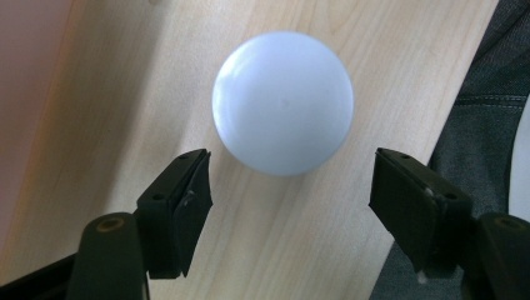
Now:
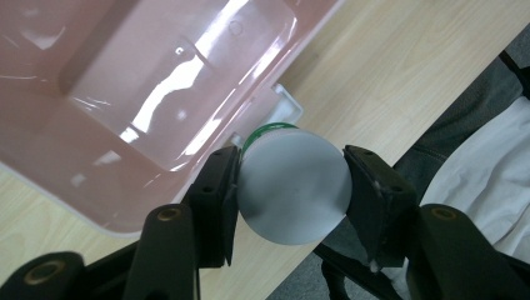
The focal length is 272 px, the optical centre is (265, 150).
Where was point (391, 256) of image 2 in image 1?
on the gripper
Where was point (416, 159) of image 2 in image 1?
[466, 121]
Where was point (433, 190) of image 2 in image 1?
[524, 166]
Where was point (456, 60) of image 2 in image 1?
out of view
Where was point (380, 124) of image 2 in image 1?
[363, 84]
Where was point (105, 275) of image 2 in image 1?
on the gripper
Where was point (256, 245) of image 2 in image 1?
out of view
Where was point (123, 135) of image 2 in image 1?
out of view
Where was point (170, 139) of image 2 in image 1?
out of view
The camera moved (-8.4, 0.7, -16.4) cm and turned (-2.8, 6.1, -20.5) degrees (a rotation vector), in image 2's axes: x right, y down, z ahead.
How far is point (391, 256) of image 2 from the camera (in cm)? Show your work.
In image 1: it moves with the camera, so can't triangulate
Estimated depth ≈ 7.8 cm
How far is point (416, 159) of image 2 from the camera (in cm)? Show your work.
In image 1: (466, 121)
Lens distortion: small
With the camera's turn undone = (466, 121) rotated by (2.8, -6.1, 20.5) degrees = (425, 173)
Shift in y = 173 - 159 = 14 px
Pixels from centre = 173 - 150 = 23 px
Depth = (focal length · move down - pixels from centre · move ahead) / shift = (272 · 0.7 - 23 · (-16.4)) / 14 = (190.4 - (-377.2)) / 14 = 567.6 / 14 = 40.5 cm
